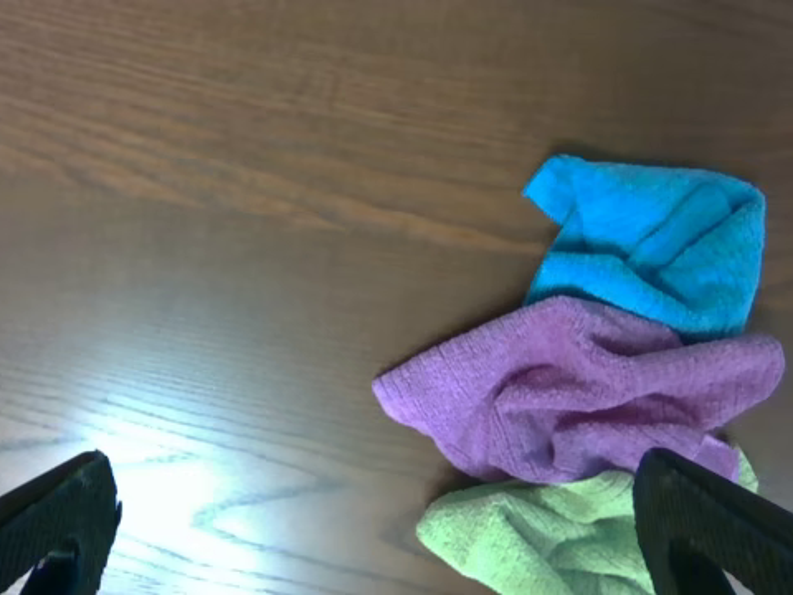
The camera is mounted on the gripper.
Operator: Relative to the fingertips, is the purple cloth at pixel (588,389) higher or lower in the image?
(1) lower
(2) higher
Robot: (2) higher
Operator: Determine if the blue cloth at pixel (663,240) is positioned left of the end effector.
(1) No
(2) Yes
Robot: (1) No
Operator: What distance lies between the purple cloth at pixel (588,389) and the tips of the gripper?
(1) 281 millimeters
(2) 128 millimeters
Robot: (1) 281 millimeters
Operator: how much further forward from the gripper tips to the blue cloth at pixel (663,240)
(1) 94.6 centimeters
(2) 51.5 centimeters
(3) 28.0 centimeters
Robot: (3) 28.0 centimeters
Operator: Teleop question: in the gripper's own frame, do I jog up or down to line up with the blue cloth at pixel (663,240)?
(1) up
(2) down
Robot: (2) down
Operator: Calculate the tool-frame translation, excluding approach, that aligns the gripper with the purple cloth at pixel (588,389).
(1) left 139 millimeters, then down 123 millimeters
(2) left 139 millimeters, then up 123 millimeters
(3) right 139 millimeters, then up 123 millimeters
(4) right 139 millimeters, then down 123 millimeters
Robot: (4) right 139 millimeters, then down 123 millimeters
